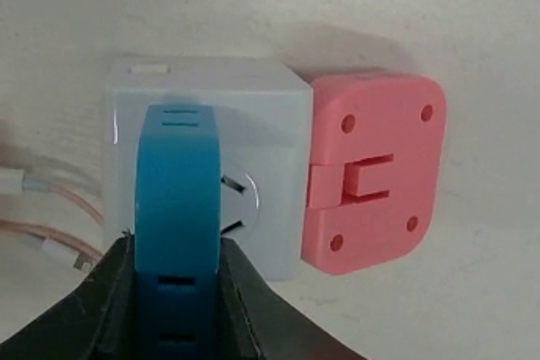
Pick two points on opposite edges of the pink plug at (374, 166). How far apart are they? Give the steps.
True span: about 6.7 cm
Edges: (369, 266), (380, 72)
Span in the image = sqrt((380 - 369)^2 + (266 - 72)^2) = 194 px
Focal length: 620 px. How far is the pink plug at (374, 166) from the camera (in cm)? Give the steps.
Depth = focal length * true span / span in the image = 620 * 6.7 / 194 = 21.4 cm
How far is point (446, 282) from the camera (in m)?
0.25
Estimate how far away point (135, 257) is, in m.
0.12
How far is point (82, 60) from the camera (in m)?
0.22
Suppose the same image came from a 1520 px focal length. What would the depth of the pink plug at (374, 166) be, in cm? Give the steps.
Depth = focal length * true span / span in the image = 1520 * 6.7 / 194 = 52.5 cm
